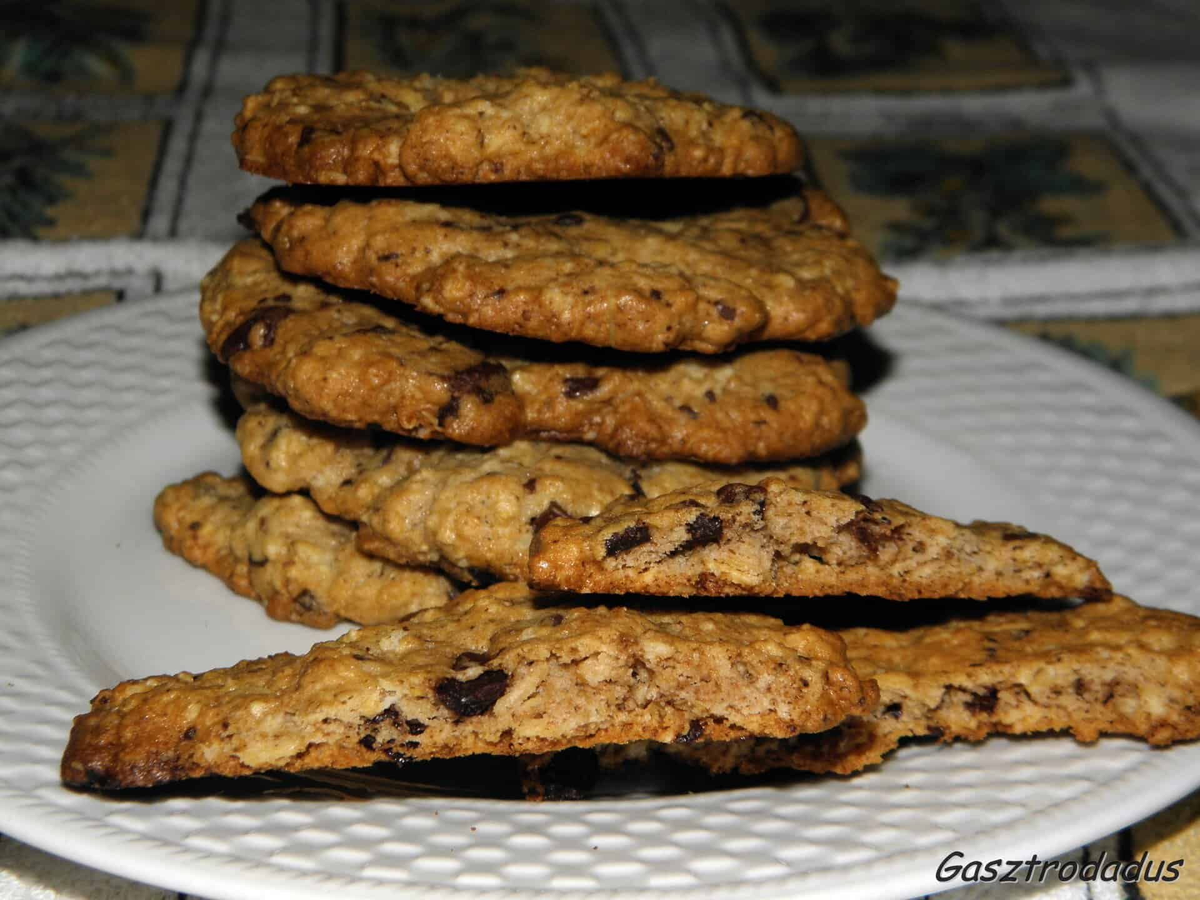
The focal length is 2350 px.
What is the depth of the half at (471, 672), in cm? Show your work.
Opposite edges: (66, 745), (875, 683)
True size ≈ 10.3 cm
Size in pixels = √((875 - 66)² + (745 - 683)²) = 811 px
Depth = focal length · true size / size in pixels = 2350 · 10.3 / 811 = 29.8 cm
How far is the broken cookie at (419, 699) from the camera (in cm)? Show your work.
Opposite edges: (66, 745), (875, 683)
True size ≈ 10.3 cm
Size in pixels = √((875 - 66)² + (745 - 683)²) = 811 px
Depth = focal length · true size / size in pixels = 2350 · 10.3 / 811 = 29.8 cm
